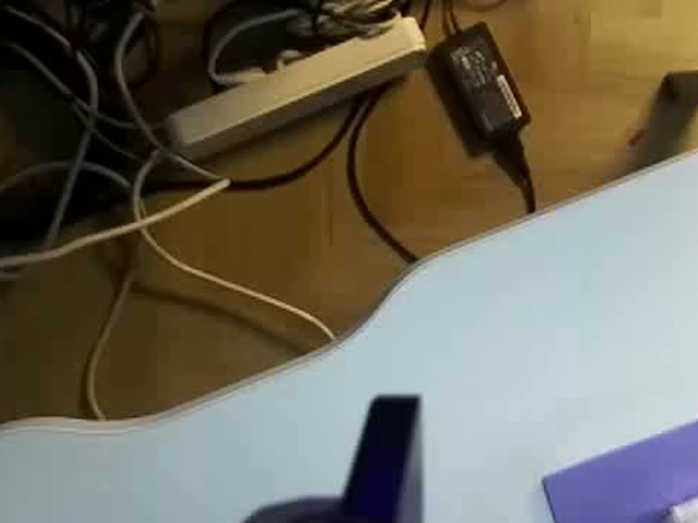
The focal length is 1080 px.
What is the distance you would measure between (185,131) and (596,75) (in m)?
0.525

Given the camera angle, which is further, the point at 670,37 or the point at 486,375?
the point at 670,37

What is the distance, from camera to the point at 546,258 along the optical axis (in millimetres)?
651

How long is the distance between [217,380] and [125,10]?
45.0 centimetres

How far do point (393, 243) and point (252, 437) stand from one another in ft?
2.441

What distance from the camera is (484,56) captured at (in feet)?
4.278

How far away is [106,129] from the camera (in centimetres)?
131.2

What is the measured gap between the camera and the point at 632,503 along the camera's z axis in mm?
671

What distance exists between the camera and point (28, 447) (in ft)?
2.143

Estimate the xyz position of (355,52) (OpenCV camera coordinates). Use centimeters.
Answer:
(1.1, -24.0, 126.3)

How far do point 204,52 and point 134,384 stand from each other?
41.5cm

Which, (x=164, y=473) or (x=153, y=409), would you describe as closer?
(x=164, y=473)

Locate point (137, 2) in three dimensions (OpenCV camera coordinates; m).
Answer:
(-0.223, -0.280, 1.232)

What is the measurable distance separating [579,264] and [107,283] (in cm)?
83.6

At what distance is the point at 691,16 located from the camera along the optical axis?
1.383 meters

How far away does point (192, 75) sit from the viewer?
4.336 feet

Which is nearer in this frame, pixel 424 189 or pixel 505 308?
pixel 505 308

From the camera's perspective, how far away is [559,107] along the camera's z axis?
138.6 cm

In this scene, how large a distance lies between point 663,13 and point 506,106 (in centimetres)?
26.8

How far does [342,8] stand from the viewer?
130.7 centimetres

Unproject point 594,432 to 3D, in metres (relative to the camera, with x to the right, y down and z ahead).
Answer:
(0.156, 0.109, 0.665)
